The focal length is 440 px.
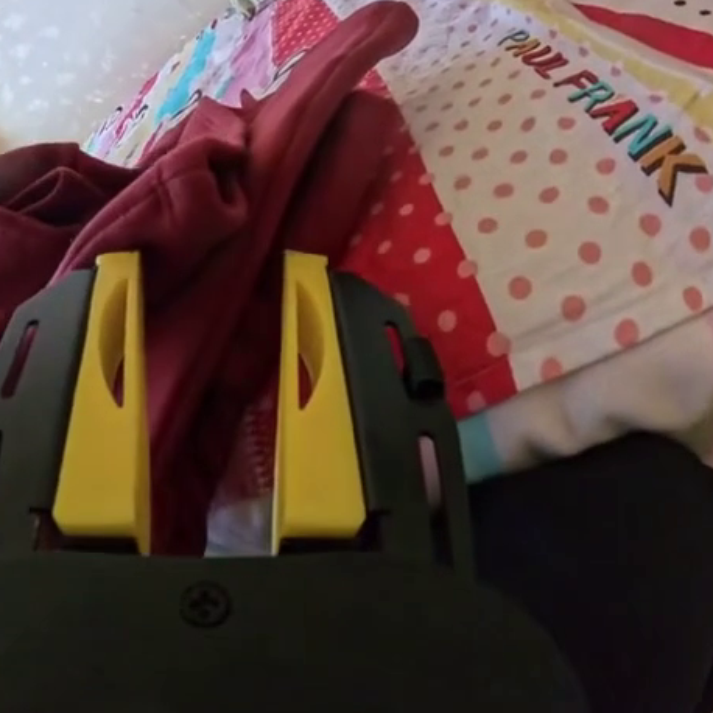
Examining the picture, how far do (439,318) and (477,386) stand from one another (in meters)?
0.029

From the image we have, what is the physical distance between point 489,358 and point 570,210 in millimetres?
65

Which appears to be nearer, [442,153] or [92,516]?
[92,516]

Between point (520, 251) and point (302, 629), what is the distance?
149 mm

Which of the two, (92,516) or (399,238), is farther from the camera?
(399,238)

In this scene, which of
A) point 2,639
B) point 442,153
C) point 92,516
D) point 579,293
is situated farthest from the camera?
point 442,153

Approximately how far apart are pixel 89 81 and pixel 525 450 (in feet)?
6.610

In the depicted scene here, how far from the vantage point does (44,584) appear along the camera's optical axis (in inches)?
1.67

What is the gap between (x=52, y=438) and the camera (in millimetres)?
61

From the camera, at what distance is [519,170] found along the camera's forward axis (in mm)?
180

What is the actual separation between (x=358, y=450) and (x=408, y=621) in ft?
0.101

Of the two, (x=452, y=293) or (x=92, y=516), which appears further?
(x=452, y=293)

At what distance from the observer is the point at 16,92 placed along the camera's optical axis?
1276mm

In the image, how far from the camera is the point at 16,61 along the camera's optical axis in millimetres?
1162

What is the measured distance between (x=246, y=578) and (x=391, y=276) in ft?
0.488

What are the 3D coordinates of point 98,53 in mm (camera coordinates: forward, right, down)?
(1242, -965, -1219)

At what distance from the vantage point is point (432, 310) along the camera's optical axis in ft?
0.560

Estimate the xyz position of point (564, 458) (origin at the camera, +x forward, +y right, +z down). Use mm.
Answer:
(157, 78, 38)

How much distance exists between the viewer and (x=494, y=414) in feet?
0.510

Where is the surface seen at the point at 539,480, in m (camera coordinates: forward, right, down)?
(0.158, 0.069, 0.046)

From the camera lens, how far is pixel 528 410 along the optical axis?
152 millimetres

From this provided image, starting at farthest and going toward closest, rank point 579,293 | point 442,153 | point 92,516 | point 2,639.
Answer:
point 442,153
point 579,293
point 92,516
point 2,639

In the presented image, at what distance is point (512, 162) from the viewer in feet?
0.604
